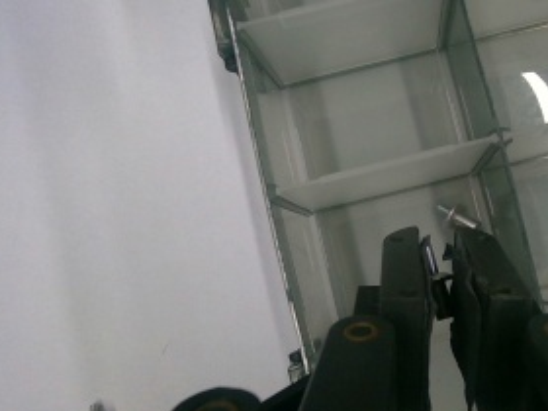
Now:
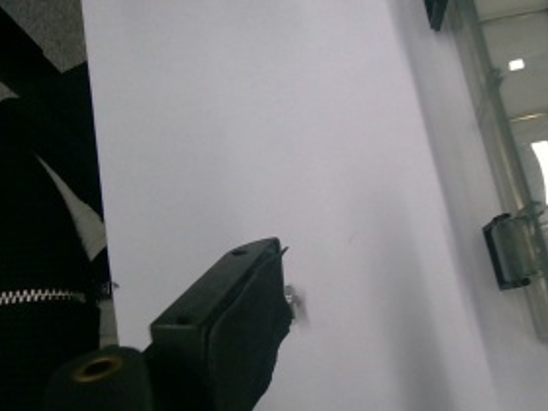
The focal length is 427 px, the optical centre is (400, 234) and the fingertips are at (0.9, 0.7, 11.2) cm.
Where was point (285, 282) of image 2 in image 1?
[92, 399]
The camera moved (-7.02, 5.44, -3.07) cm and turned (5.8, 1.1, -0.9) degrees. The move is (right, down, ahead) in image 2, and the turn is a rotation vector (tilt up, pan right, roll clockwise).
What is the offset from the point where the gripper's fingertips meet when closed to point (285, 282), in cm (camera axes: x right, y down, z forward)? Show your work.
In image 1: (92, 399)
Lens distortion: small
With the camera's turn undone = (92, 399) rotated by (-5.8, -1.1, 0.9) degrees = (62, 448)
Disparity in x = 62 - 285 = -223 px
Pixels from centre = 62 - 400 = -338 px
Depth = (focal length * move right - pixels from centre * move ahead) / disparity = (427 * (-7.02) - (-338) * (-3.07)) / (-223) = (-2997.54 - 1037.66) / (-223) = -4035.2 / (-223) = 18.1 cm
Right of the camera = (x - centre x) * depth / focal length = (285 - 400) * 18.1 / 427 = -4.9 cm
Down from the camera = (y - centre y) * depth / focal length = (282 - 234) * 18.1 / 427 = 2.0 cm
From the fingertips = (right, down, depth) - fingertips = (-4.9, 2.0, 18.1) - (0.9, 0.7, 11.2) = (-5.8, 1.3, 6.9) cm
Would closing now pinch that exact spot? no
